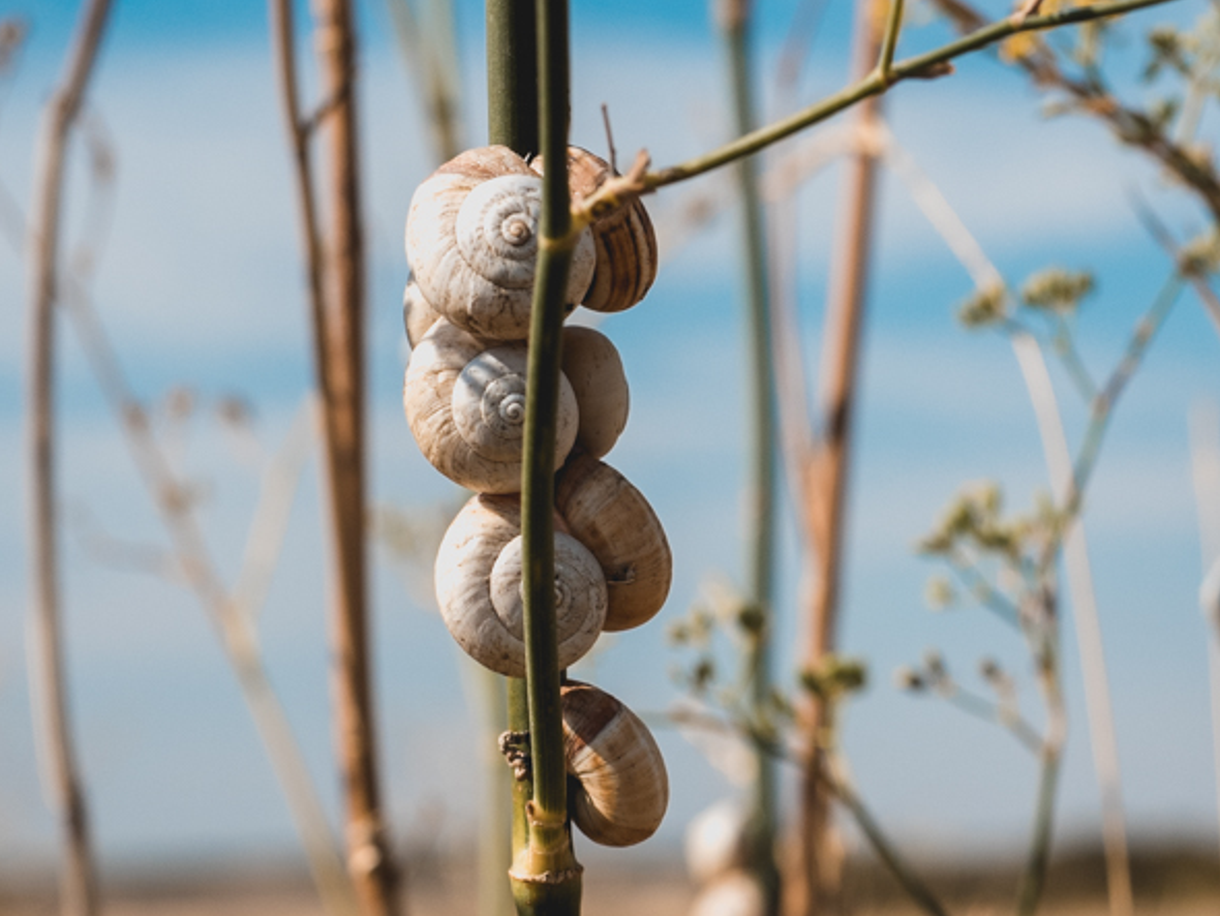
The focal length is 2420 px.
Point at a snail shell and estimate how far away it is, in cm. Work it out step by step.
Location: (484, 245)
Endpoints: (453, 160), (520, 340)
Apparent span = sqrt((520 - 453)**2 + (340 - 160)**2) = 192 px
Actual span ~ 1.5 cm
Depth = focal length * actual span / apparent span = 2420 * 1.5 / 192 = 18.9 cm
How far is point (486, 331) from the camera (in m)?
0.188
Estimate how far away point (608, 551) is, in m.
0.190
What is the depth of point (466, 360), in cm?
18.9
